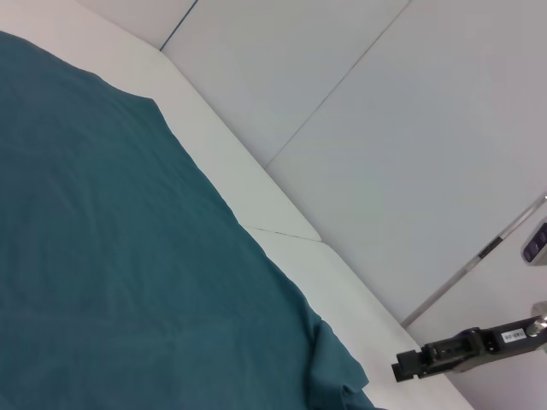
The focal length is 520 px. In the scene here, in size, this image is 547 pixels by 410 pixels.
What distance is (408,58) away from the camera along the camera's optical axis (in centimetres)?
84.4

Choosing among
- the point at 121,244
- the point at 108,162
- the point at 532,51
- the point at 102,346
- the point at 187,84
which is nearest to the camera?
the point at 102,346

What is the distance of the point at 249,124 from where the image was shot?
1.00 m

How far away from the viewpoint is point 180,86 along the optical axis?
0.99 m

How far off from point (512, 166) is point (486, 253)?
0.13 metres

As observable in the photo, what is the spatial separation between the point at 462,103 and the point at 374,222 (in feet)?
0.74

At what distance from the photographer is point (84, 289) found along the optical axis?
0.35 meters

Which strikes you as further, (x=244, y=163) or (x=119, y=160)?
(x=244, y=163)

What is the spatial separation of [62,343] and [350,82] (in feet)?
2.35

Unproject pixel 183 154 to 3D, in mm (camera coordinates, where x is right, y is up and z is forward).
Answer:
(-112, 73, 691)

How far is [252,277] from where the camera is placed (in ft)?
1.80

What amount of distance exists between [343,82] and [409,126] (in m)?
0.15

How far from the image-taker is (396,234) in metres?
0.84

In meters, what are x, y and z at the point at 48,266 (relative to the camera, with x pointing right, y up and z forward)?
(-0.141, -0.037, 0.338)

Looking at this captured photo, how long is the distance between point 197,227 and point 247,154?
436 mm

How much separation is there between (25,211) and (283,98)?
664mm

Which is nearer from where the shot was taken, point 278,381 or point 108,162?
point 278,381

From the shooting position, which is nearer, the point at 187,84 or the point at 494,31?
the point at 494,31

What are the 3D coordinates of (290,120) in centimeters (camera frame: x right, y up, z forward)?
(4.0, 16.2, 95.6)

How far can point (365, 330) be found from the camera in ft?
2.24

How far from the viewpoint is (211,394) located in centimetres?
35.5

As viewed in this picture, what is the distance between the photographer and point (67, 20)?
810mm

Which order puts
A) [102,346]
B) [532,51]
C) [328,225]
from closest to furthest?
[102,346], [532,51], [328,225]
